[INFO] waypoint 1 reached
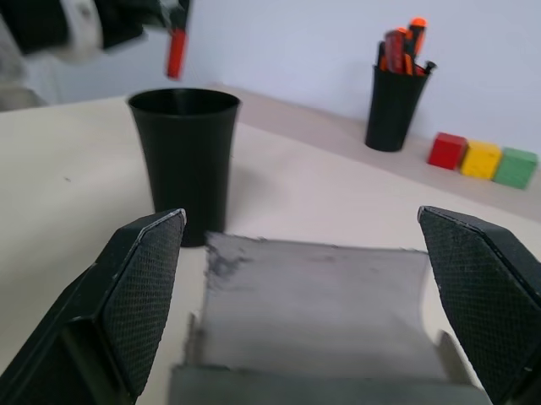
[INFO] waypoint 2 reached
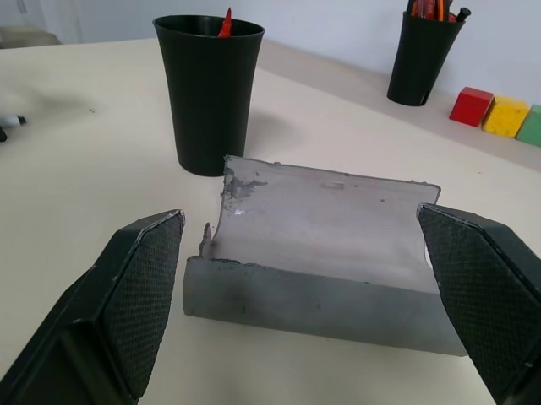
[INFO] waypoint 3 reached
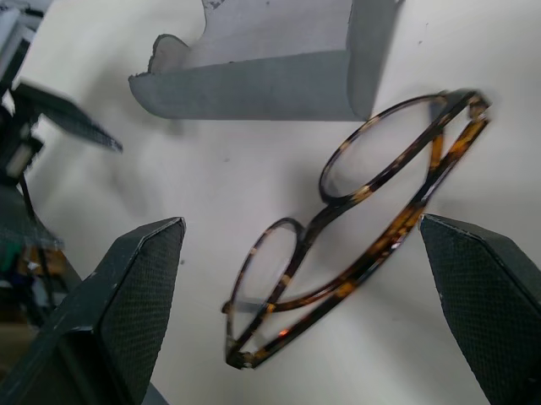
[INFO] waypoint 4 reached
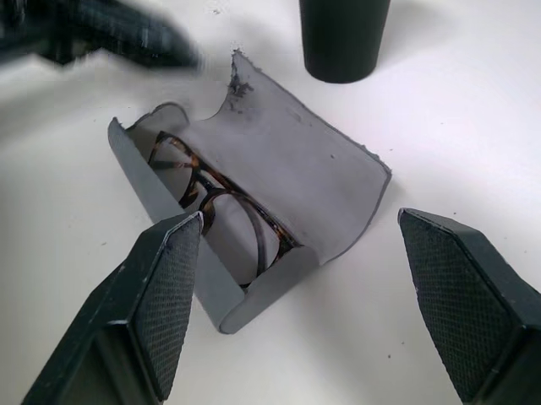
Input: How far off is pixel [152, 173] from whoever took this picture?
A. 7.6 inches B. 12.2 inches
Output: A
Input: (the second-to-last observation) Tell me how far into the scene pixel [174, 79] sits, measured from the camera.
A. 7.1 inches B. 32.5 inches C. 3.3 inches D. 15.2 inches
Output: A
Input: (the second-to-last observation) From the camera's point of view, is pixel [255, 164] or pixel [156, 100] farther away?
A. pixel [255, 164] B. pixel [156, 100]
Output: B
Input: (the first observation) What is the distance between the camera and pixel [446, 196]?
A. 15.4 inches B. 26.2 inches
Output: A
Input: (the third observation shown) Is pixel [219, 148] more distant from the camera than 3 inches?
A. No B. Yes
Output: B
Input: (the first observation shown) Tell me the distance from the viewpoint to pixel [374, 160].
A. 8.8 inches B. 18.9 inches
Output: B
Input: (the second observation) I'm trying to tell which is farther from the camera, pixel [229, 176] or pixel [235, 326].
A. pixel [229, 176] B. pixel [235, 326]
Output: A
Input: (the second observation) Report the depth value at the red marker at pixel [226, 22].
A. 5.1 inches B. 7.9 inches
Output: B
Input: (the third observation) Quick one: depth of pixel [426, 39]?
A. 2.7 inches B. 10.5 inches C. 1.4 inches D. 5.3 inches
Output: D
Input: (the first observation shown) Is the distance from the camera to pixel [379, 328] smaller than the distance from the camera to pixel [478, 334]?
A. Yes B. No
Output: B
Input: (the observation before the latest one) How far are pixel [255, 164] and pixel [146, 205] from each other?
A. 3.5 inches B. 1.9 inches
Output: A
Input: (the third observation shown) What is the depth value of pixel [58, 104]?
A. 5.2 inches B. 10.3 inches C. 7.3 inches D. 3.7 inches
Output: C
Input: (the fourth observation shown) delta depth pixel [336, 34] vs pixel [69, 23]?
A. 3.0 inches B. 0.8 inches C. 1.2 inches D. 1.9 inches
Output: D
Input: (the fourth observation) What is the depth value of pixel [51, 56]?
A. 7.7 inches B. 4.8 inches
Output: A
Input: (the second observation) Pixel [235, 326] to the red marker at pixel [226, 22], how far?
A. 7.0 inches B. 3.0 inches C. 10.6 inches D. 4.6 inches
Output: A
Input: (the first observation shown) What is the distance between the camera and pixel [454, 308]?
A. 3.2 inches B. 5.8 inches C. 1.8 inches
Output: A
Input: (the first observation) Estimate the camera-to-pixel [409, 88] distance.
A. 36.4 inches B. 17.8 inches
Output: B
